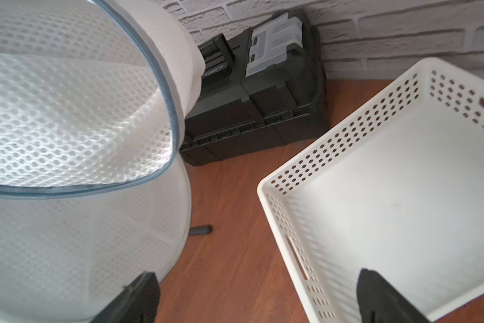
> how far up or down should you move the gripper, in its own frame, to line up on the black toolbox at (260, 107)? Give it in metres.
Down: 0.036 m
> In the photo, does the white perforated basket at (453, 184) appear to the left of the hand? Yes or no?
No
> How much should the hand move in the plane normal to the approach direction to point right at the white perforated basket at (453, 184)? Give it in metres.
Right: 0.272 m; down: 0.098 m
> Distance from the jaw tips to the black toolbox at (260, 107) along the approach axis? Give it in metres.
Roughly 0.358 m
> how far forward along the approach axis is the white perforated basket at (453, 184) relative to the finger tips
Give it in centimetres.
Roughly 21.7 cm
